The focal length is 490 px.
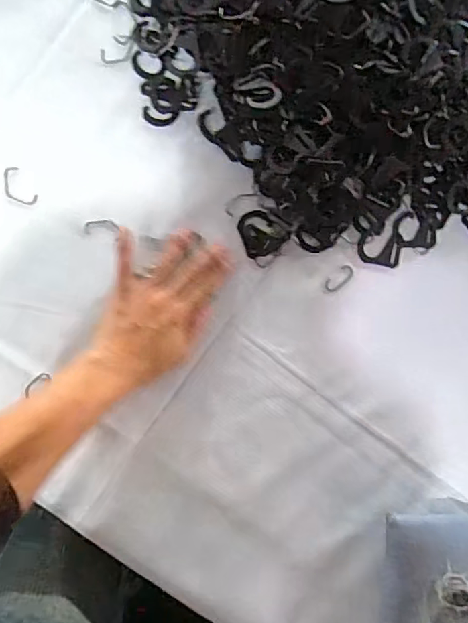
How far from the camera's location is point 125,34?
1.534 ft

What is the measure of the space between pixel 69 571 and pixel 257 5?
22.92 inches

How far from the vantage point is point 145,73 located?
467 millimetres

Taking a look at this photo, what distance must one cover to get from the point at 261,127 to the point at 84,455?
34.8 cm

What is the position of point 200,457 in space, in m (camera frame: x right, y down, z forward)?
(-0.031, 0.136, 0.461)

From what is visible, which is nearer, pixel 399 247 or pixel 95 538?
pixel 95 538

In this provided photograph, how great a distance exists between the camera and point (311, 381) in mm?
480

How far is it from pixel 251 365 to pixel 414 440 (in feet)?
0.592

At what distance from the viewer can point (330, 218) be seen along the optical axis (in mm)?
483

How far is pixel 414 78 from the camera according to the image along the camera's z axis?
45.0 centimetres

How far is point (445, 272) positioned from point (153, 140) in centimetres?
31.8

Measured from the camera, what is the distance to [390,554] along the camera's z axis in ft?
1.502

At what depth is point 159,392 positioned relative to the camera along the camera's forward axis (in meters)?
0.457

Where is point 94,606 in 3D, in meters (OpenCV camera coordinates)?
(-0.139, 0.296, 0.494)

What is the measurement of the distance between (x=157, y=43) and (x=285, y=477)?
430 mm

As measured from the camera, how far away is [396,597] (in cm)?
45.1

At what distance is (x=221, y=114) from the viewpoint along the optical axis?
1.542ft

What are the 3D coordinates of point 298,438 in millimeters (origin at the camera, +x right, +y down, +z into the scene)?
(61, 122, 473)

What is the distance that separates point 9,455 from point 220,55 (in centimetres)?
38.7
